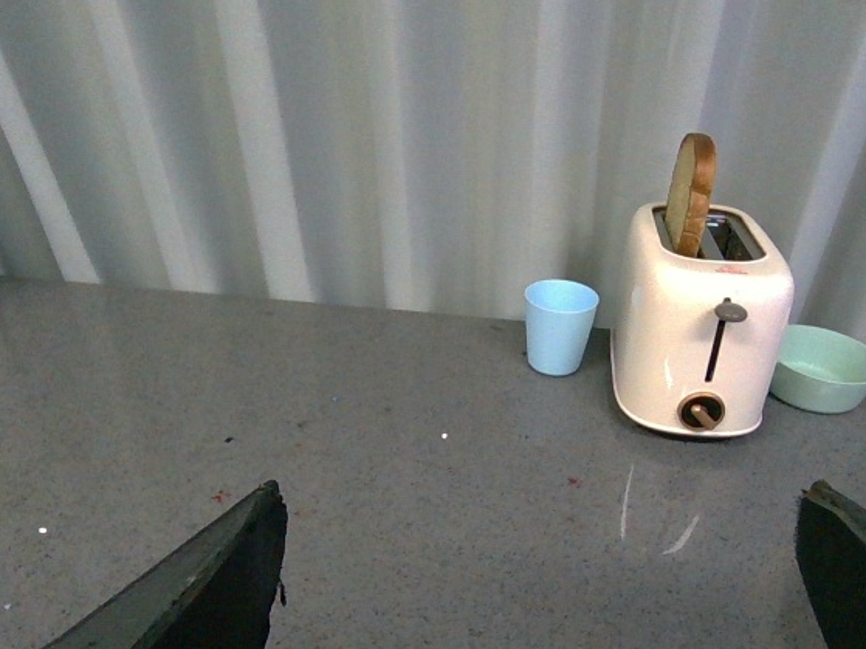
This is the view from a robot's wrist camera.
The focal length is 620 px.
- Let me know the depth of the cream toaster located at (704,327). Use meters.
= 0.497
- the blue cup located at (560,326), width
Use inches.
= 2.6
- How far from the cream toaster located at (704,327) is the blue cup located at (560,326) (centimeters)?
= 15.8
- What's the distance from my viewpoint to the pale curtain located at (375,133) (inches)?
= 26.2
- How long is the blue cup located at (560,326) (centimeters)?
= 10.7
